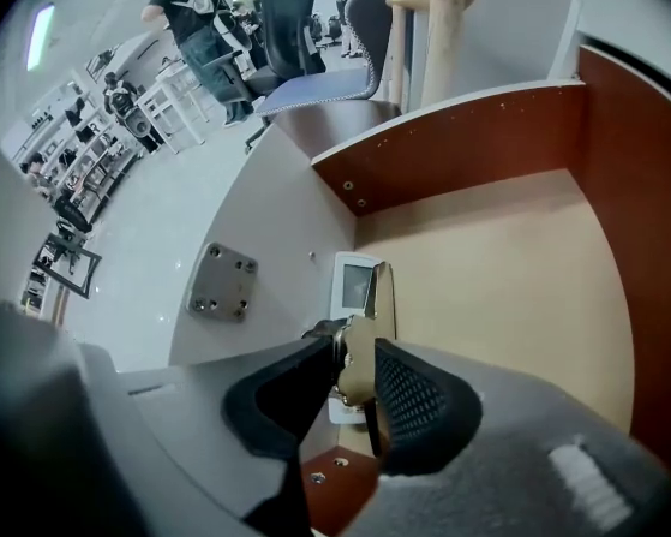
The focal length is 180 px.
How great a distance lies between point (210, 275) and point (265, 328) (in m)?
0.051

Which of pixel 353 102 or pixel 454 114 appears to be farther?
pixel 353 102

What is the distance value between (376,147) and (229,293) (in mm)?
163

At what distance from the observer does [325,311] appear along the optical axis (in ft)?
0.568

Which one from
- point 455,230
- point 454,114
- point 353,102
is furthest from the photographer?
point 353,102

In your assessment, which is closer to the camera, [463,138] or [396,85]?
[463,138]

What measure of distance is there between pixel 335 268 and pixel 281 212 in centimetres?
7.8

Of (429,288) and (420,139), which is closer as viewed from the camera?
(420,139)

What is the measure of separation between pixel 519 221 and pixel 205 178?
5.221 feet

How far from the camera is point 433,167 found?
0.470 ft

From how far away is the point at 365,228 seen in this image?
227 millimetres

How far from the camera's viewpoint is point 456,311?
13.4 centimetres

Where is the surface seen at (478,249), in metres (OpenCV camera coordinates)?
(0.128, -0.015, 0.135)

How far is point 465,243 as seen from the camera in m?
0.144

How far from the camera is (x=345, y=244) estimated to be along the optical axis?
0.698 ft

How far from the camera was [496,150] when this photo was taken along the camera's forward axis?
0.347 feet

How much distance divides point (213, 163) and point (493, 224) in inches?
65.85

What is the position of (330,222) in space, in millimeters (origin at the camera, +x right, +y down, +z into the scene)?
(-6, -50, 194)

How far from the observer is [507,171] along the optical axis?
11.9cm

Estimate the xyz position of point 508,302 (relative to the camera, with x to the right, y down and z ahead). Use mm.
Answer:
(136, 31, 108)

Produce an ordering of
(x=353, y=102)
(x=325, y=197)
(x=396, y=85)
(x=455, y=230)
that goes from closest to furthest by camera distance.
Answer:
(x=455, y=230) < (x=325, y=197) < (x=396, y=85) < (x=353, y=102)

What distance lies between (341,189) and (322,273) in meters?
0.100

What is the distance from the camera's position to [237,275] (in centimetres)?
10.8
